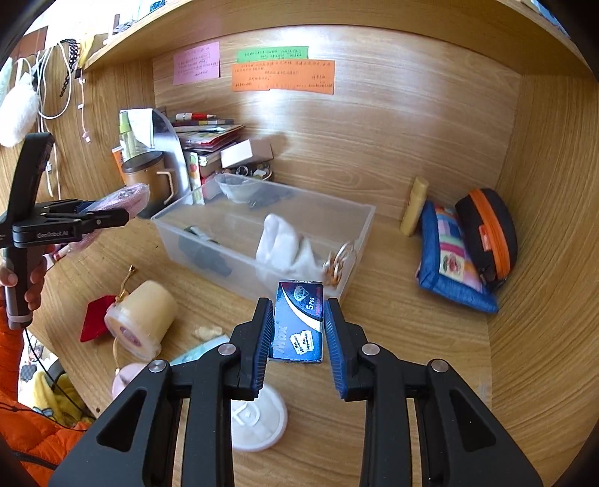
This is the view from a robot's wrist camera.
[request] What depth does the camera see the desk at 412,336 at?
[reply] About 228 mm.
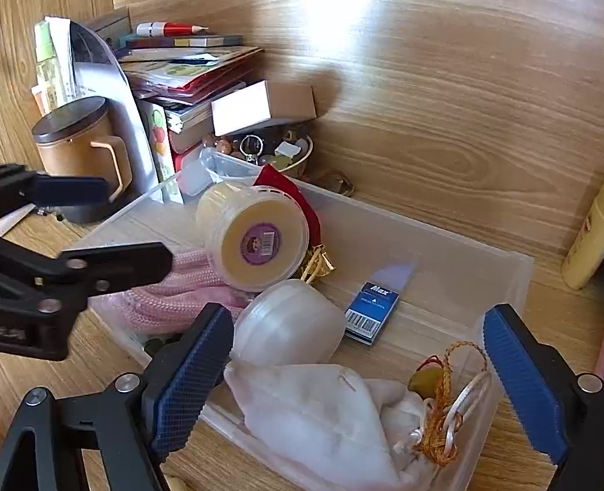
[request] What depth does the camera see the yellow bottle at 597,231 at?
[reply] About 203 mm.
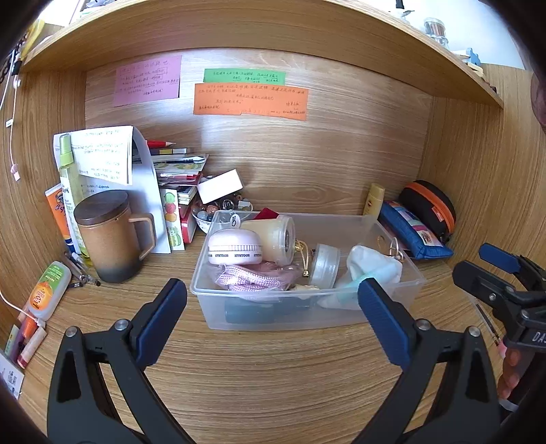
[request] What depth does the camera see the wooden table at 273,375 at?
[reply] About 168 mm.
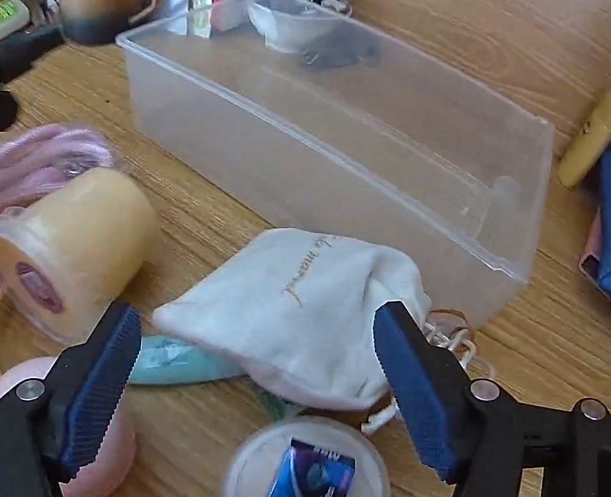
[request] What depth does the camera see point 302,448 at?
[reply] About 136 mm.
